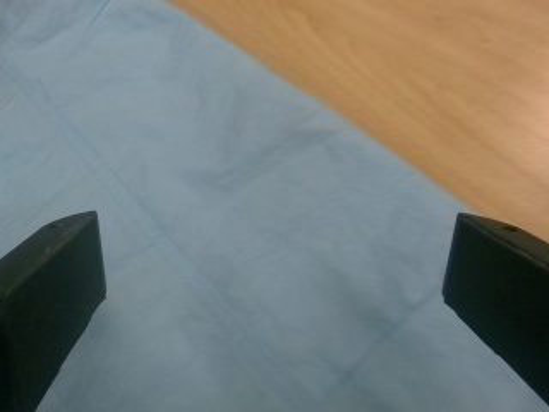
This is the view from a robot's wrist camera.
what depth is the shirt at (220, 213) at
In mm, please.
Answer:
152 mm
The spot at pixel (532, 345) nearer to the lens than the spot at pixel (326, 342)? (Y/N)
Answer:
Y
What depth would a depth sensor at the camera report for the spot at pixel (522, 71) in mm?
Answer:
203 mm
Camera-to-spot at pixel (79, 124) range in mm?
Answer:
173 mm
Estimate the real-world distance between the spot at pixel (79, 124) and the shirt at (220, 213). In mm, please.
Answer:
87 mm
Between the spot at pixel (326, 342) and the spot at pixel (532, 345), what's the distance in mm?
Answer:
68 mm
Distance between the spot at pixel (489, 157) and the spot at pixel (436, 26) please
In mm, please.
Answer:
93 mm
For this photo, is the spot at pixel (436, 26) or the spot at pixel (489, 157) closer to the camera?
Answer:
the spot at pixel (489, 157)
